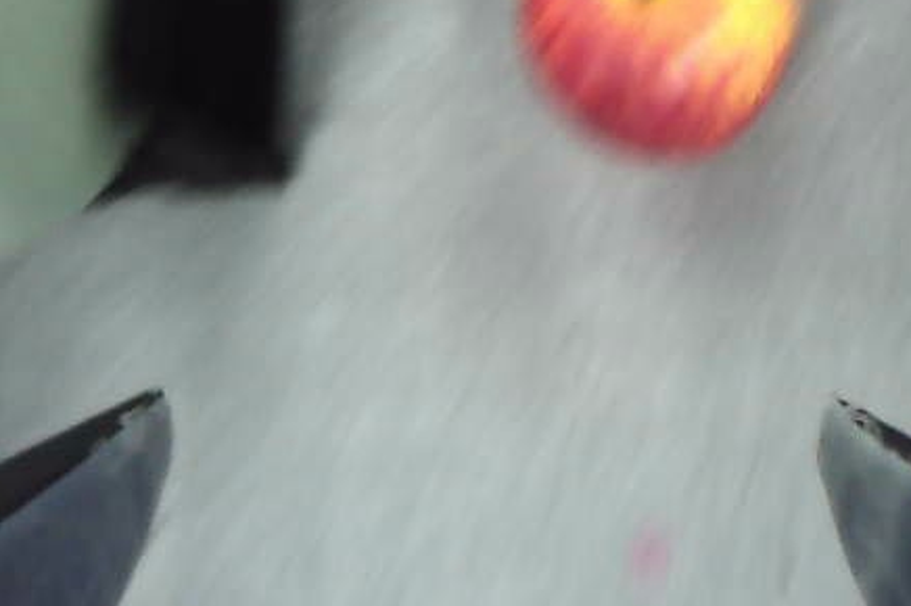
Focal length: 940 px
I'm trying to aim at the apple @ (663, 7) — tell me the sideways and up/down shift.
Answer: About 3.6 centimetres right and 4.0 centimetres up.
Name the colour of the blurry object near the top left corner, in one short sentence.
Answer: The blurry object near the top left is black.
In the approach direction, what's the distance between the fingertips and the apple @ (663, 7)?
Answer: Still 13.5 centimetres.
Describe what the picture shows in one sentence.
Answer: A blurry view between two gripper jaws shows a red and yellow apple on a pale grey surface, with a dark object at the upper left.
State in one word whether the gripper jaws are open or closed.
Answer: Open
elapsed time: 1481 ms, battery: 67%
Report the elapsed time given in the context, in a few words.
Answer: 1481 ms
